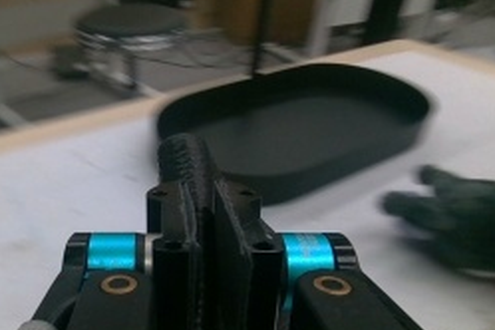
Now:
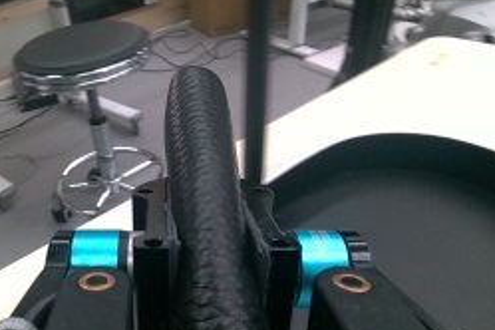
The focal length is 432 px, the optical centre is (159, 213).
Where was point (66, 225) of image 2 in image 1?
hidden
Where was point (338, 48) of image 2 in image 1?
hidden
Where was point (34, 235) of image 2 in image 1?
hidden
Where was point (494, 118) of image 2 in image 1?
[411, 75]
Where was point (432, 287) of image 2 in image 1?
[340, 131]
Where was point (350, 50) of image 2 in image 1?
hidden
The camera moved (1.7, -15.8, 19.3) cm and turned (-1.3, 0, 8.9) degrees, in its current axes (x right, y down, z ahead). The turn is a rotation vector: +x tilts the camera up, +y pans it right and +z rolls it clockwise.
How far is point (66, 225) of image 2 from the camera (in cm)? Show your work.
Match in image 1: hidden, so can't triangulate
Estimated depth ≈ 126.3 cm
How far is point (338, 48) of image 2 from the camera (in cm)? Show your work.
Match in image 1: hidden, so can't triangulate
Estimated depth ≈ 201.0 cm
